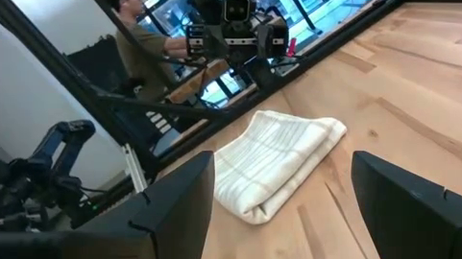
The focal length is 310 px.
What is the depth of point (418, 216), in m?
0.071
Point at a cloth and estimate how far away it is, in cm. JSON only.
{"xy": [266, 163], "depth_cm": 43.4}
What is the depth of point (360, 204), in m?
0.100
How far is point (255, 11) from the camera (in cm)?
59.0
